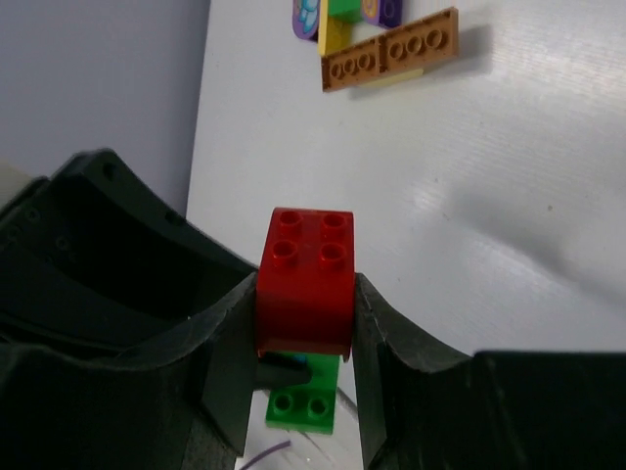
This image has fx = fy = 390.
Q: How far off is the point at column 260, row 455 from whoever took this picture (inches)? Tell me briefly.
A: The point at column 260, row 455 appears at a camera distance of 21.8 inches.
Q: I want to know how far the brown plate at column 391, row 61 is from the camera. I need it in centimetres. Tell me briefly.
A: The brown plate at column 391, row 61 sits 29.6 centimetres from the camera.
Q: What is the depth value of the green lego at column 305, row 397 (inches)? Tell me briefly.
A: From the lens, the green lego at column 305, row 397 is about 6.7 inches away.
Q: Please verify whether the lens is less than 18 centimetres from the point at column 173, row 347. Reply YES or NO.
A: YES.
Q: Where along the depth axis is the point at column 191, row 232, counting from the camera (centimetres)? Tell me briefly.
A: The point at column 191, row 232 lies at roughly 17.4 centimetres from the camera.
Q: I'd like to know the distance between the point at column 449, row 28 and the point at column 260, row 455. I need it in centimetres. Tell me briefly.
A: The point at column 449, row 28 and the point at column 260, row 455 are 57.7 centimetres apart.
